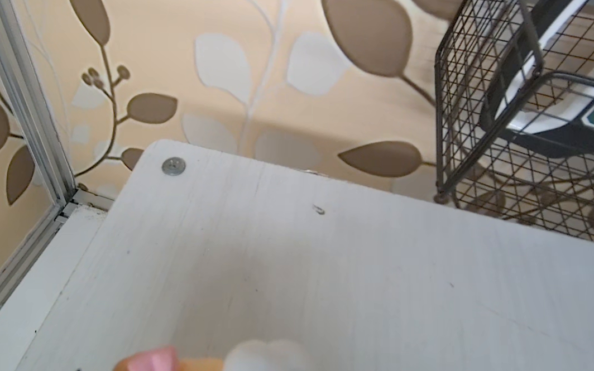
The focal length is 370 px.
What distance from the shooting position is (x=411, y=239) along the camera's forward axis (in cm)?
18.9

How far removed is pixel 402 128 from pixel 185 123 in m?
0.252

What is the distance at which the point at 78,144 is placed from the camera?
20.73 inches

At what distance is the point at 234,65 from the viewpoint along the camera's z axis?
398 mm

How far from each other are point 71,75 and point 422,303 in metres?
0.480

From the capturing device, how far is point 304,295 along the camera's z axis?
15.9cm

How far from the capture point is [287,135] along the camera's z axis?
0.444 meters

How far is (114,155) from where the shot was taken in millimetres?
526

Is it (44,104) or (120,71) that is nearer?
(120,71)

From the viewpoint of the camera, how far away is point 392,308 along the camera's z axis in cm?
16.4

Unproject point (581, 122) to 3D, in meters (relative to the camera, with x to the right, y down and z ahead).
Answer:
(0.159, -0.034, 0.256)

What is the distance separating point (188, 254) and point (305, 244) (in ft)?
0.174

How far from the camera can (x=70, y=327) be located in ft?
0.419

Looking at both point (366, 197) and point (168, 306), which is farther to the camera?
point (366, 197)

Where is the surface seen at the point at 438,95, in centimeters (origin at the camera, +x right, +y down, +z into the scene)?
(10.3, -6.5, 31.5)

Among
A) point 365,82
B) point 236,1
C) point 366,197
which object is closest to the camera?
point 366,197

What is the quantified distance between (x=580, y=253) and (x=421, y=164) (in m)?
0.240

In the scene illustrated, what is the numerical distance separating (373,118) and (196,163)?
0.259 m

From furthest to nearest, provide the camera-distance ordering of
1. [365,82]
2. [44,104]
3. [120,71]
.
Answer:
1. [44,104]
2. [120,71]
3. [365,82]

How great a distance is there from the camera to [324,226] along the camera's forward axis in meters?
0.184

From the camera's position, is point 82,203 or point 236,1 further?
point 82,203

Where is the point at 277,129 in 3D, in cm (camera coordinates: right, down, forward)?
(-2.7, -6.1, 44.3)

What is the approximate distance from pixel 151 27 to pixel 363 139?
10.16 inches
